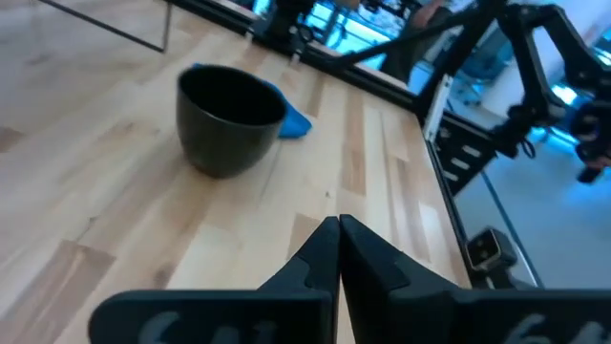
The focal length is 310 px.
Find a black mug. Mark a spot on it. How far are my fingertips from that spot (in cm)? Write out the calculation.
Where the fingertips would meet: at (337, 229), depth ≈ 11.0 cm
Black mug: at (230, 108), depth ≈ 35.9 cm
Ahead = object depth - fingertip depth = 35.9 - 11.0 = 24.9 cm
Right of the fingertips ≈ -10.1 cm
Down from the fingertips ≈ -9.7 cm
Distance = √(ahead² + right² + down²) = √(24.9² + (-10.1)² + (-9.7)²) = 28.6 cm
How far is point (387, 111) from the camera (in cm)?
68.5
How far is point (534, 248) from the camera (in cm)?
213.3
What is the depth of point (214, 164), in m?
0.31
